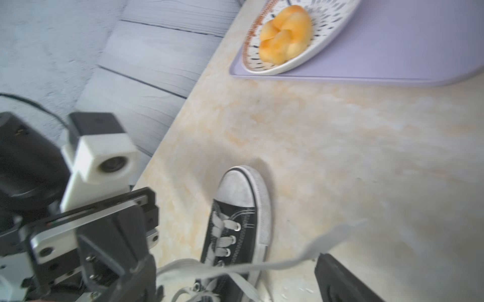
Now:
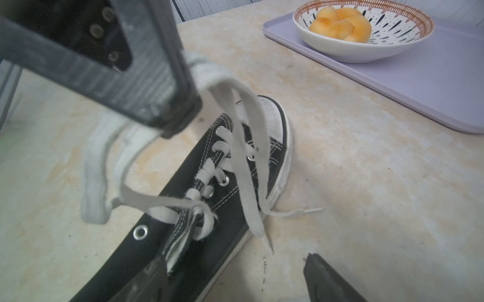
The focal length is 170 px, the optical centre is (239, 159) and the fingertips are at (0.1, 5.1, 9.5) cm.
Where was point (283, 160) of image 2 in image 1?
[258, 220]
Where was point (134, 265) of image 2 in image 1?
out of view
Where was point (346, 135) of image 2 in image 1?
[315, 156]
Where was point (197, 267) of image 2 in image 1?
out of view
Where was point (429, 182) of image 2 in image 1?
[403, 178]
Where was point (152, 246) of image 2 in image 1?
out of view
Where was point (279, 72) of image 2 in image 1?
[251, 113]
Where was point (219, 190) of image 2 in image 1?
[227, 259]
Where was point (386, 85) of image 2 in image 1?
[340, 78]
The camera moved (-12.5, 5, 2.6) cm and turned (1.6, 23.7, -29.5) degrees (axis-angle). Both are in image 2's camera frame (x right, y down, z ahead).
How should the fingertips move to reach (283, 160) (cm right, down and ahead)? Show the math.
Match in image 1: (258, 220)
Lens distortion: small
Corrected for the turn = (258, 220) rotated by (-1.6, -23.7, 29.5) degrees = (151, 213)
Shift in x = 151 - 283 = -132 px
Pixels from centre = 151 - 239 = -88 px
Depth = (focal length · move right - pixels from centre · move ahead) / shift = (170 · (-12.5) - (-88) · 2.6) / (-132) = (-2125 - (-228.8)) / (-132) = -1896.2 / (-132) = 14.4 cm
Right of the camera = (x - centre x) · depth / focal length = (283 - 239) · 14.4 / 170 = 3.7 cm
Down from the camera = (y - centre y) · depth / focal length = (160 - 159) · 14.4 / 170 = 0.1 cm
From the fingertips = (right, down, depth) - fingertips = (3.7, 0.1, 14.4) - (0.1, 5.1, 9.5) = (3.6, -5.0, 4.9) cm
Between the fingers? no
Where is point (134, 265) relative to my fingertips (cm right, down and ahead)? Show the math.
Match in image 1: out of view, so can't triangulate
Estimated depth ≈ 9.8 cm
Right of the camera ≈ -6.0 cm
Down from the camera ≈ 5.7 cm
From the fingertips = (right, down, depth) - fingertips = (-6.0, 5.7, 9.8) - (0.1, 5.1, 9.5) = (-6.1, 0.6, 0.3) cm
Between the fingers? no
